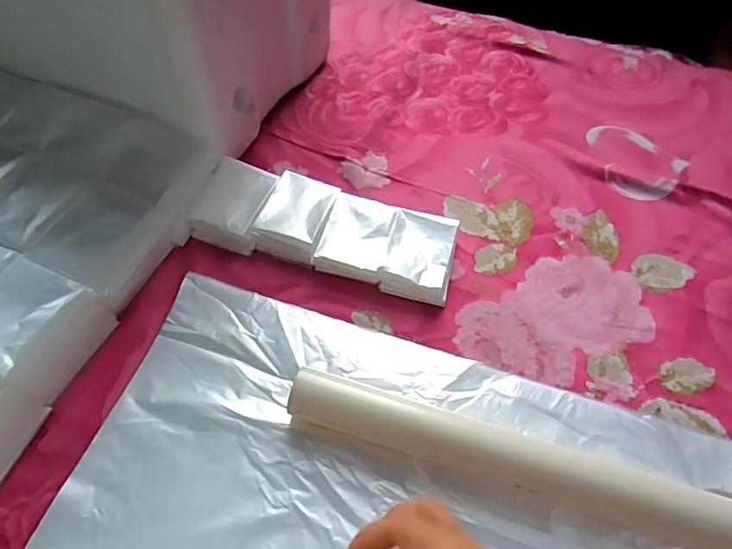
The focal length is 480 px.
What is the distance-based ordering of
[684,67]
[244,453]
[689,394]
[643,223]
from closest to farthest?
[244,453]
[689,394]
[643,223]
[684,67]

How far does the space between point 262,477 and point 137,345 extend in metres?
0.16

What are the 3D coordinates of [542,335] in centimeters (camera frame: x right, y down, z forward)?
(16.4, 5.7, 44.9)

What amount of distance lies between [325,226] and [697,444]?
36.8 cm

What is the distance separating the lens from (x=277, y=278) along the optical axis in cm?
46.6

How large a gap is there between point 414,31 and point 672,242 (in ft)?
1.49

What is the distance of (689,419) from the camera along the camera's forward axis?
409 millimetres

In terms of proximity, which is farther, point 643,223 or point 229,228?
point 643,223

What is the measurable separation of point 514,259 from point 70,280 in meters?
0.40

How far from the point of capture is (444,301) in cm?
45.5

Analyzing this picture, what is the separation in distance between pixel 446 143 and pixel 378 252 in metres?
0.20

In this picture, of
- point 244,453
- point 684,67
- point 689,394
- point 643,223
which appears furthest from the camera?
point 684,67

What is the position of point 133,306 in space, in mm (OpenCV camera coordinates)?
(-212, 29, 441)

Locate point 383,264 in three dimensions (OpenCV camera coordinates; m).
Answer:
(0.017, -0.009, 0.450)

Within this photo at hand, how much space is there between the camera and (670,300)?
0.47 m

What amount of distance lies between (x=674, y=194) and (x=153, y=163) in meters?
0.56

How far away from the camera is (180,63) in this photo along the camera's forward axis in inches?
16.25

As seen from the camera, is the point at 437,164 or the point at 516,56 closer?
the point at 437,164

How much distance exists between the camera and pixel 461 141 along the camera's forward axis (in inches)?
23.11

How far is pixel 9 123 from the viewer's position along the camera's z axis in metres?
0.48

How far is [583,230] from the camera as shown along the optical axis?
1.704 feet

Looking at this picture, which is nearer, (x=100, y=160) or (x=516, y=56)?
(x=100, y=160)

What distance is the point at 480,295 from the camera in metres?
0.47
